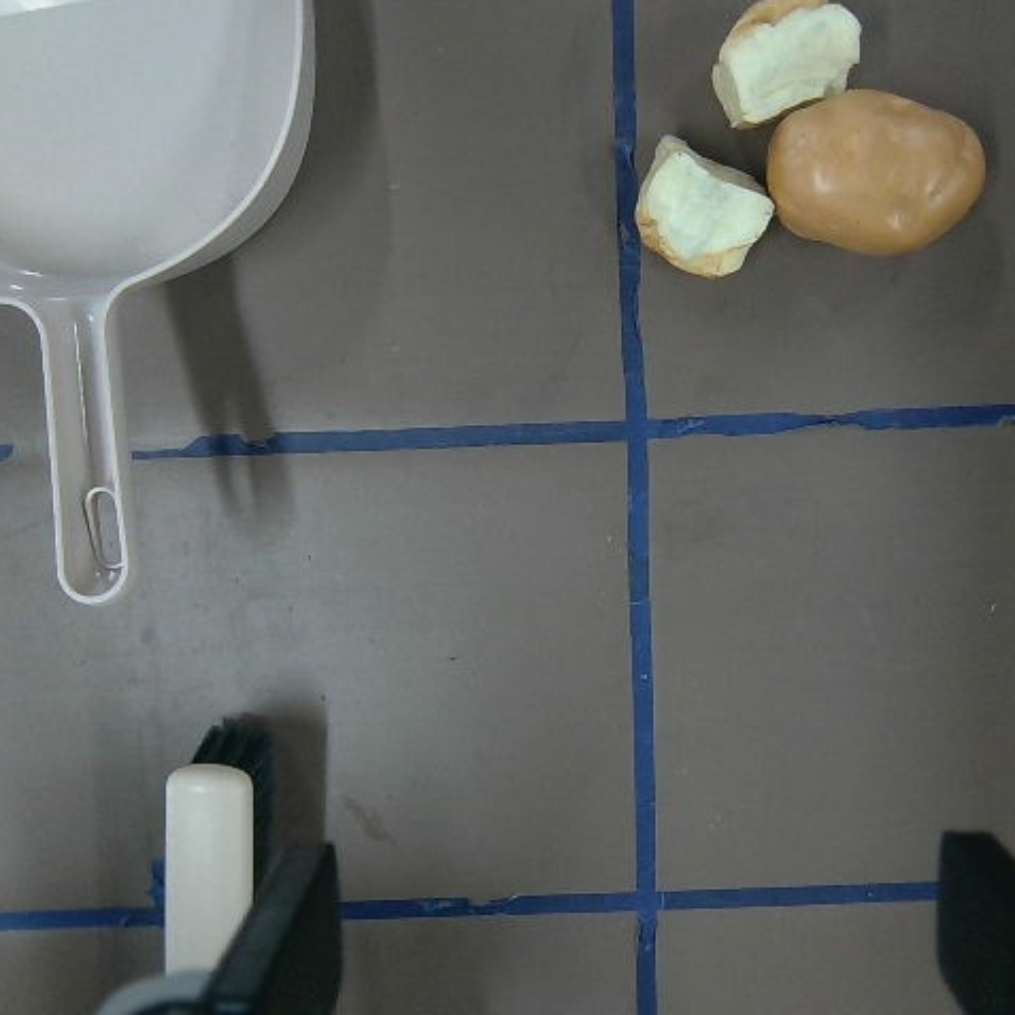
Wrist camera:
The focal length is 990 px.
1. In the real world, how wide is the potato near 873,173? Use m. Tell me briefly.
Around 0.092 meters, I'd say.
